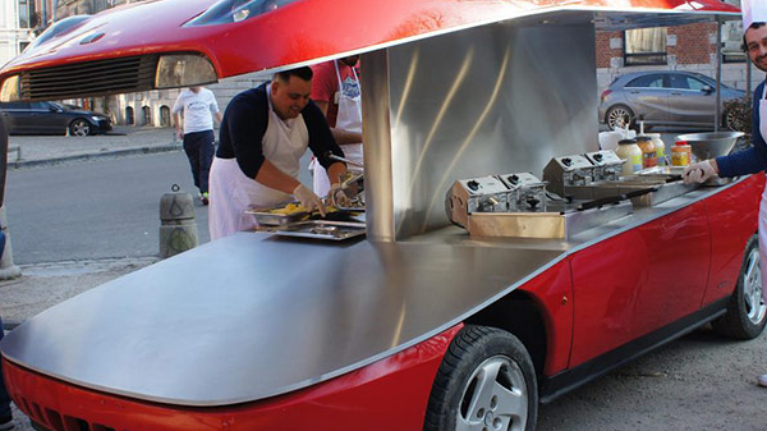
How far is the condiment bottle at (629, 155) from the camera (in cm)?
586.1
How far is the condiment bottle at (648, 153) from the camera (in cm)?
619.1
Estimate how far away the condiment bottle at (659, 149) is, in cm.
630.5
